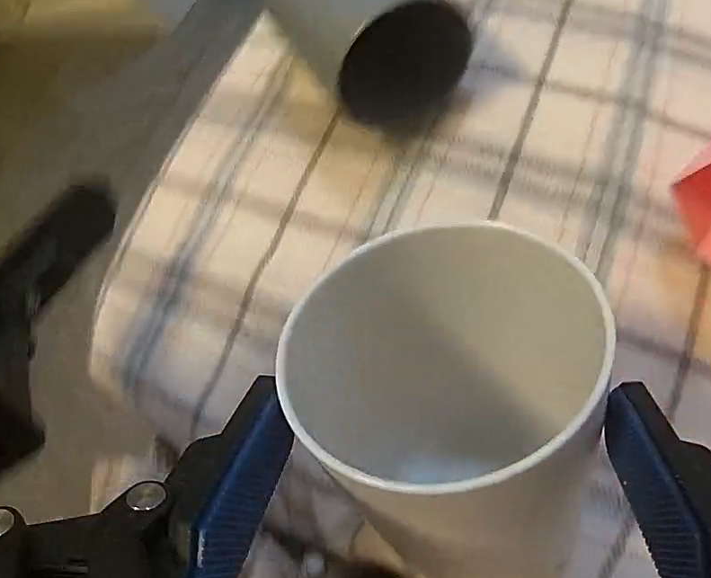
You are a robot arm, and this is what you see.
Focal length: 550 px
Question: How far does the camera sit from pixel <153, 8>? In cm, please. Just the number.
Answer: 115.5

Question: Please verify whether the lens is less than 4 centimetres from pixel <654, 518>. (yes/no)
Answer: No.

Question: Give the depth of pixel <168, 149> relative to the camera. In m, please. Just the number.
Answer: 1.066

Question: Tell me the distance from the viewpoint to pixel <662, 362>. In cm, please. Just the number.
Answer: 18.3

